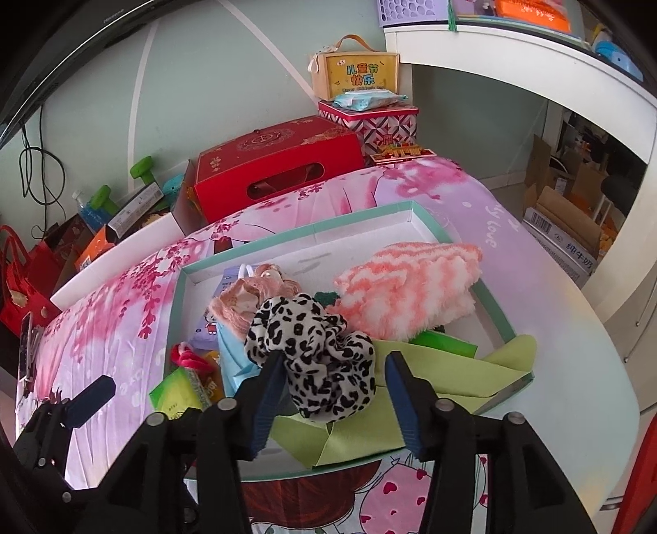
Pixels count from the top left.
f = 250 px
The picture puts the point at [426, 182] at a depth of 0.35 m.
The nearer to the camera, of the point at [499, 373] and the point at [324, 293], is the point at [499, 373].
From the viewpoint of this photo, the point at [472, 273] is 0.14 m away.
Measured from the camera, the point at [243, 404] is 0.08 m away.
